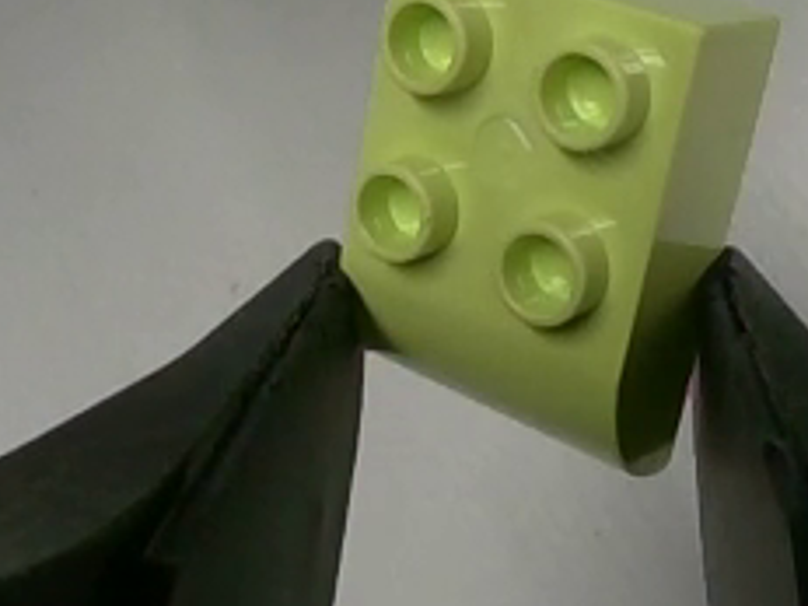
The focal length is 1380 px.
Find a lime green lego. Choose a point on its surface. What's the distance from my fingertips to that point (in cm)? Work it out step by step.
Where the fingertips would meet: pixel (530, 278), depth ≈ 14.9 cm
Lime green lego: pixel (561, 106), depth ≈ 11.8 cm
Ahead = object depth − fingertip depth = 11.8 − 14.9 = -3.1 cm
Right of the fingertips ≈ 0.4 cm
Down from the fingertips ≈ -1.8 cm
Total distance = √(ahead² + right² + down²) = √((-3.1)² + 0.4² + (-1.8)²) = 3.6 cm
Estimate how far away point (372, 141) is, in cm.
12.9
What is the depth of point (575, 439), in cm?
12.6
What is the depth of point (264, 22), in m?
0.349
